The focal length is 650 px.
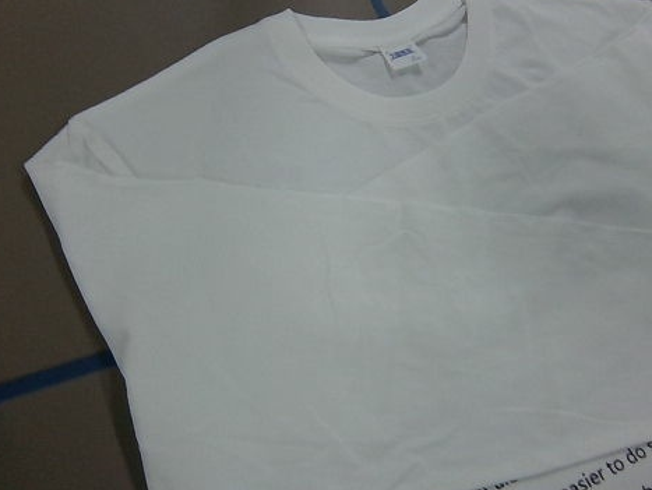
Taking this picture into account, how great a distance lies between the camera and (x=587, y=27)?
552 mm

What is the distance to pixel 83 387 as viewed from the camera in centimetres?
34.6

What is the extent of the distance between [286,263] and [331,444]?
10.9 cm

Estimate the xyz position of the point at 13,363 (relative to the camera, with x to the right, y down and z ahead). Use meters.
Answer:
(-0.164, 0.062, 0.342)

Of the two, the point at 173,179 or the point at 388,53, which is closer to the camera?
the point at 173,179

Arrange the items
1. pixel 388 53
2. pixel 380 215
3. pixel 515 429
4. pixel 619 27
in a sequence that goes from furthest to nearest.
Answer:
pixel 619 27 → pixel 388 53 → pixel 380 215 → pixel 515 429

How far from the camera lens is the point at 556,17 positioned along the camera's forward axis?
0.547m

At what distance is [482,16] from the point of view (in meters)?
0.524

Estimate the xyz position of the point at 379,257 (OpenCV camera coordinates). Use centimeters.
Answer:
(3.4, 0.8, 41.6)

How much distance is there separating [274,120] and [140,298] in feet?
0.496

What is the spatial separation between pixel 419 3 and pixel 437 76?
7.0 cm

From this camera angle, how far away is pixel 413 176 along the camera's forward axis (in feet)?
1.468

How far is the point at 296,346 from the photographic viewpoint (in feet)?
1.249

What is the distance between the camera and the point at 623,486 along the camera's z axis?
39.4 centimetres

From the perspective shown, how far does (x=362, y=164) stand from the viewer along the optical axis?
0.442 metres

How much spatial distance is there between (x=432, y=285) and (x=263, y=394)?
128 mm

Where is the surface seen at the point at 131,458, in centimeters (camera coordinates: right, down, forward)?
(-10.0, 11.0, 33.9)

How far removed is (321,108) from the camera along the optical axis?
452 mm

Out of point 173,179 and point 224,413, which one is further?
point 173,179

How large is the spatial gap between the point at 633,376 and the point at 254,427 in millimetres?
246

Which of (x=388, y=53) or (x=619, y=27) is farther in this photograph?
(x=619, y=27)

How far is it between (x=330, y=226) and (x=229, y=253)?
0.067 m

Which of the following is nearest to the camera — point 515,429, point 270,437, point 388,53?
point 270,437
